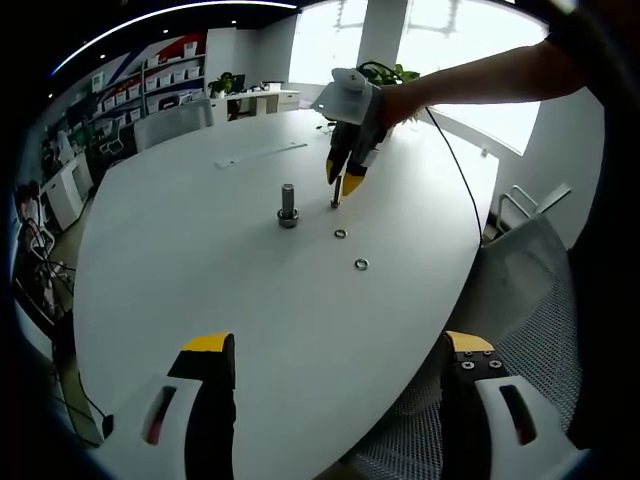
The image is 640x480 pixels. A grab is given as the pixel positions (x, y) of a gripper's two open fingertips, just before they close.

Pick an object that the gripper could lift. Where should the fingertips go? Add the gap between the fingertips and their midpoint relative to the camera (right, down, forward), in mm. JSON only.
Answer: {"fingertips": [[267, 206], [308, 203]], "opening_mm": 65, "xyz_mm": [-67, -60, 313]}

